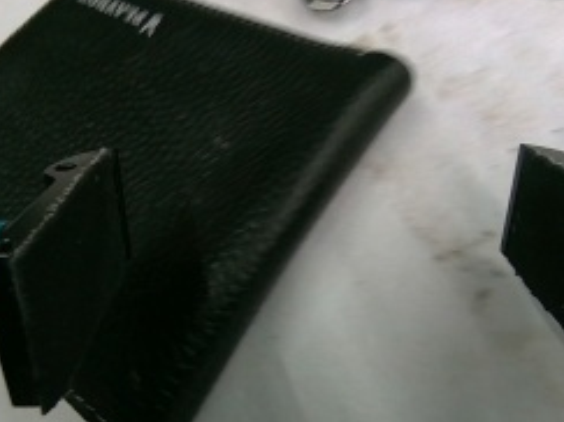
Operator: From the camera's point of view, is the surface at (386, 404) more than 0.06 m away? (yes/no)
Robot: yes
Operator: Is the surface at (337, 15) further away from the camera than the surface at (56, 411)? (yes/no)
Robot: yes
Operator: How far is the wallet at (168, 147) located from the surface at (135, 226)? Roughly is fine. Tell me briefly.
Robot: Looks like 0.02 m.
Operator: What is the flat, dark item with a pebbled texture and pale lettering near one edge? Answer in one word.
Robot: Wallet
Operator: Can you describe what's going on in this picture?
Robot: Two dark gripper jaws reach in from the left and right sides, with a black leather-like wallet lying at an angle on the left. The surface beneath is whitish with some brownish marks, and part of a shiny metallic item peeks in at the top. The view is close up and somewhat blurry.
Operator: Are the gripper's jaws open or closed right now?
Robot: Open, spread wide apart
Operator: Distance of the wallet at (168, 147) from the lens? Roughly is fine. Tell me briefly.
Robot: Close to 0.12 m.
